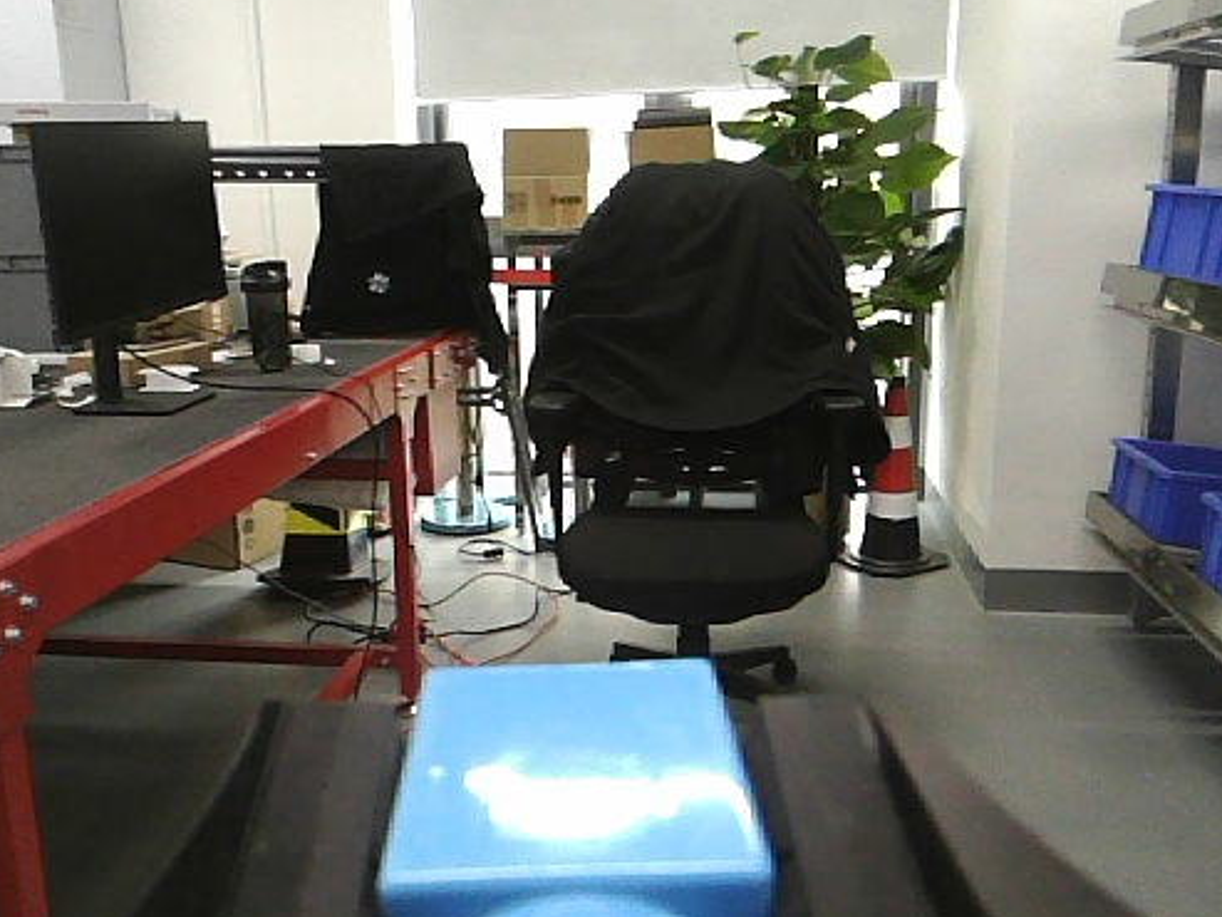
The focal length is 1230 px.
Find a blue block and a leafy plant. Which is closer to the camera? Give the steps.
Blue block: pixel (578, 873), depth ≈ 8.2 cm
Leafy plant: pixel (863, 167), depth ≈ 313.3 cm
Depths: 8.2 < 313.3
Closer to the camera: blue block
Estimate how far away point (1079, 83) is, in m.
2.598
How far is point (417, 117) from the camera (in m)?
3.620
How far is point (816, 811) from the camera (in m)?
0.091
